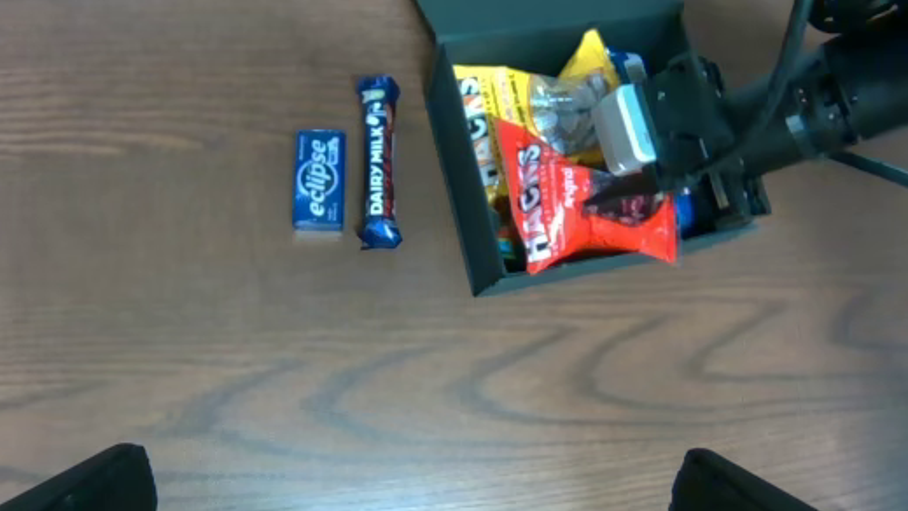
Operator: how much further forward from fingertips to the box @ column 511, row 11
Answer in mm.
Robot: 412
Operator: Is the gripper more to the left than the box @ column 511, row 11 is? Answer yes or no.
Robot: yes
